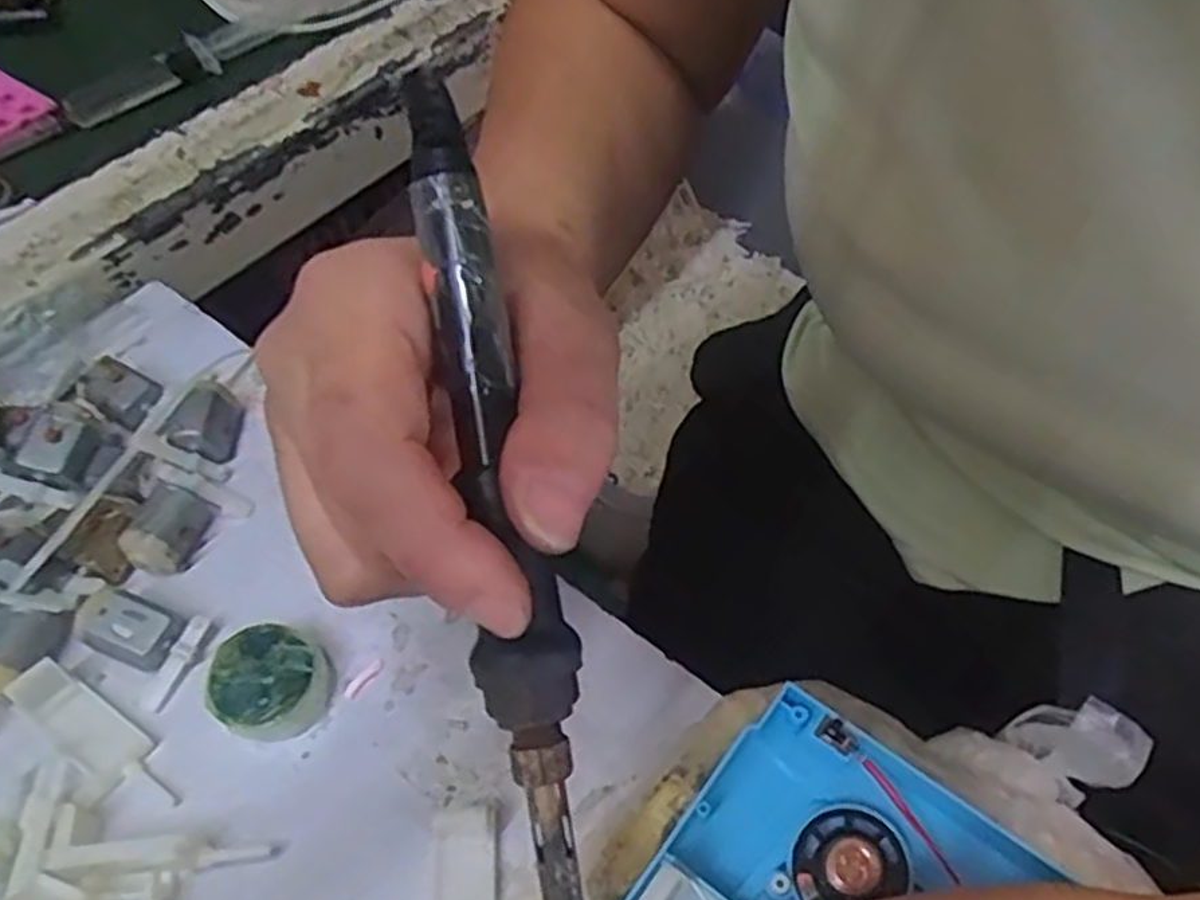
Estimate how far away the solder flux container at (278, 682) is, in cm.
27.7
